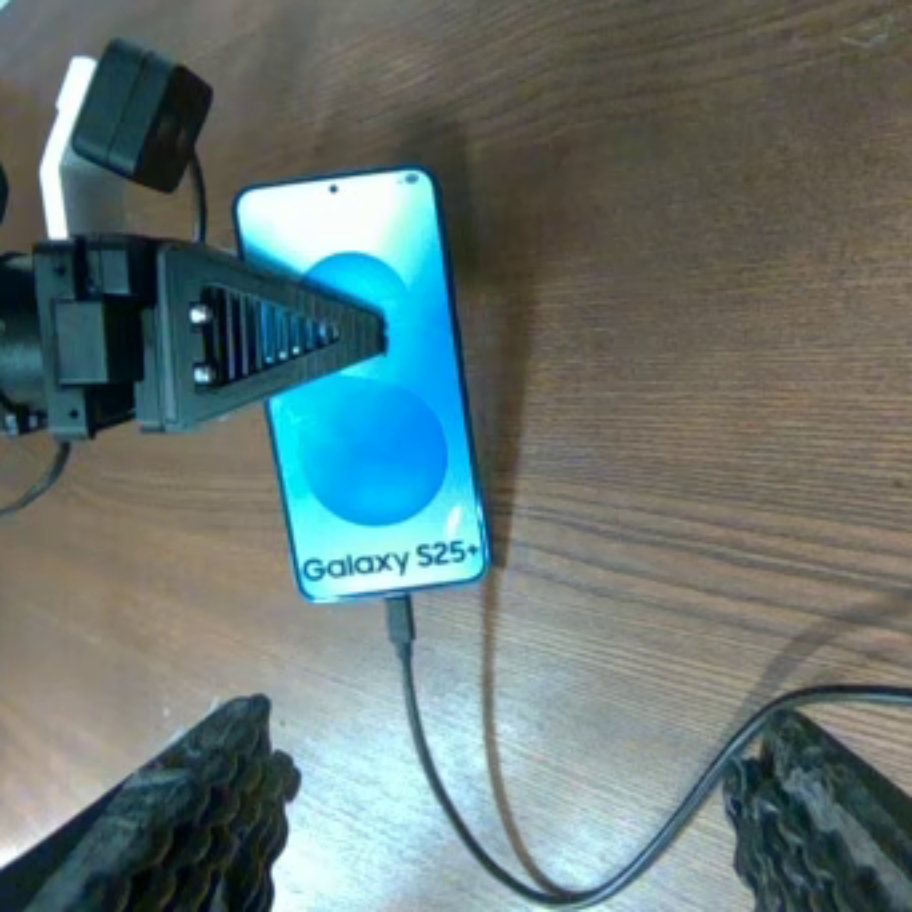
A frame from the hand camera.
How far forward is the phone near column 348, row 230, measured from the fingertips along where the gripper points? About 23.9cm
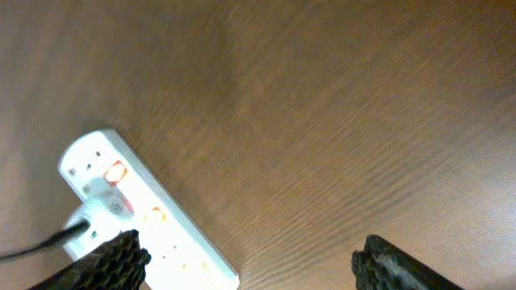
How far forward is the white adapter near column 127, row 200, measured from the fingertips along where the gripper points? About 13.7cm
